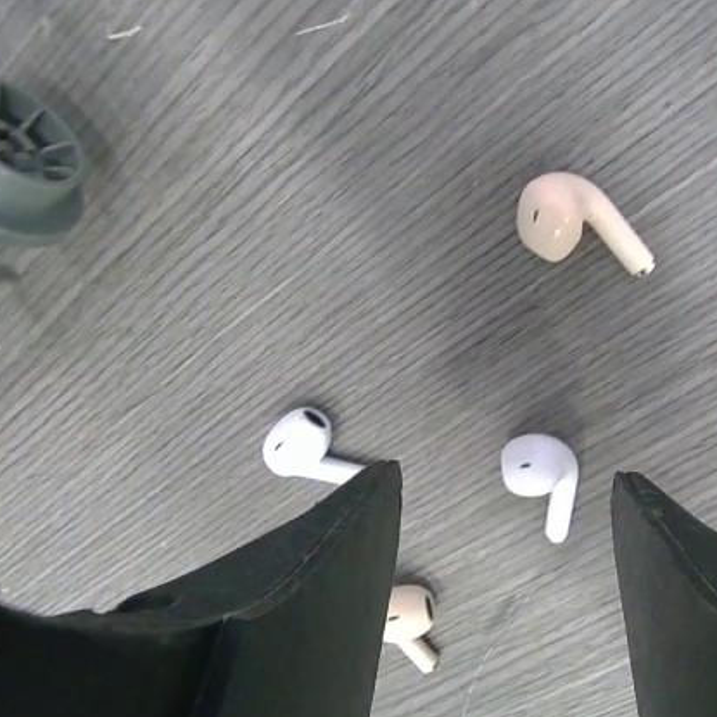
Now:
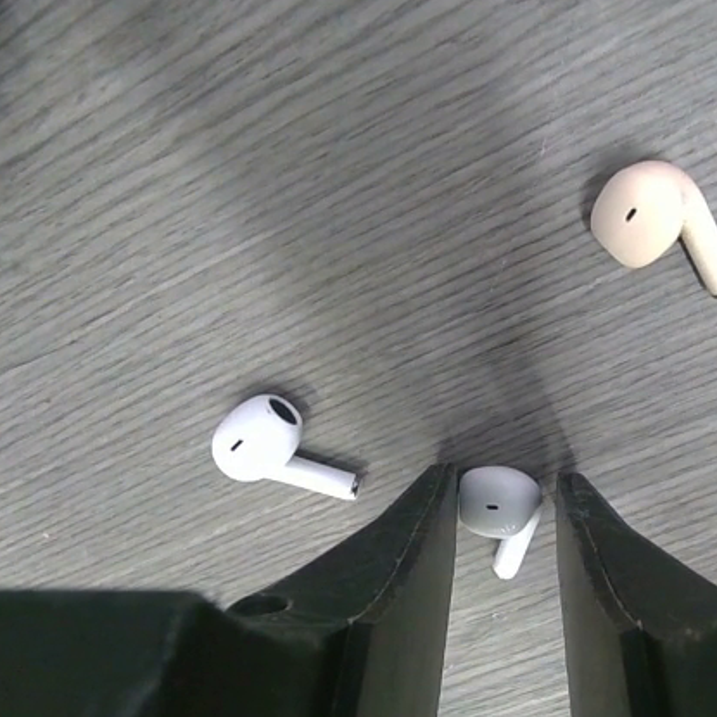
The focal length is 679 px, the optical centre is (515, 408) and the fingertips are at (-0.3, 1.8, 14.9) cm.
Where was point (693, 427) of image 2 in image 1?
[653, 398]
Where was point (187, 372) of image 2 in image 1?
[247, 397]
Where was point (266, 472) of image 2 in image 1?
[305, 469]
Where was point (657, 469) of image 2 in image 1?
[630, 441]
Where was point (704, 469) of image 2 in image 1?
[673, 437]
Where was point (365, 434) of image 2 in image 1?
[383, 434]
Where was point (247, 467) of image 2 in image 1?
[287, 464]
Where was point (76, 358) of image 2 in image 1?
[172, 395]
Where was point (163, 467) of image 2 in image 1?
[239, 478]
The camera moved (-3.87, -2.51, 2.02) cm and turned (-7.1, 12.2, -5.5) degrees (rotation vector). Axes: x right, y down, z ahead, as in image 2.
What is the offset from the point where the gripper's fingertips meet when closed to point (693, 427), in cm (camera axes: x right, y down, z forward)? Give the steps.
Same point in image 1: (653, 398)
Lens distortion: small
Without the rotation = (653, 398) rotated by (7.1, -12.2, 5.5) degrees = (511, 320)
Parallax in x = 511 - 693 = -182 px
Pixels from centre = 511 - 515 = -4 px
Depth = (focal length · move right - pixels from centre · move ahead) / parallax = (679 · (-3.87) - (-4) · 2.02) / (-182) = (-2627.73 - (-8.08)) / (-182) = -2619.65 / (-182) = 14.4 cm
Right of the camera = (x - centre x) · depth / focal length = (693 - 515) · 14.4 / 679 = 3.8 cm
Down from the camera = (y - centre y) · depth / focal length = (427 - 408) · 14.4 / 679 = 0.4 cm
From the fingertips = (right, down, depth) - fingertips = (3.8, 0.4, 14.4) - (-0.3, 1.8, 14.9) = (4.1, -1.4, -0.5) cm
Would the fingertips close on that exact spot? maybe
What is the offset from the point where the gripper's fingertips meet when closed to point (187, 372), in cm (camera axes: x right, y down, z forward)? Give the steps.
Same point in image 1: (247, 397)
Lens distortion: small
Without the rotation = (247, 397) rotated by (7.1, -12.2, 5.5) degrees = (64, 269)
Parallax in x = 64 - 187 = -123 px
Pixels from centre = 64 - 515 = -451 px
Depth = (focal length · move right - pixels from centre · move ahead) / parallax = (679 · (-3.87) - (-451) · 2.02) / (-123) = (-2627.73 - (-911.02)) / (-123) = -1716.71 / (-123) = 14.0 cm
Right of the camera = (x - centre x) · depth / focal length = (187 - 515) · 14.0 / 679 = -6.8 cm
Down from the camera = (y - centre y) · depth / focal length = (372 - 408) · 14.0 / 679 = -0.7 cm
From the fingertips = (right, down, depth) - fingertips = (-6.8, -0.7, 14.0) - (-0.3, 1.8, 14.9) = (-6.5, -2.5, -0.9) cm
Would the fingertips close on that exact spot? no
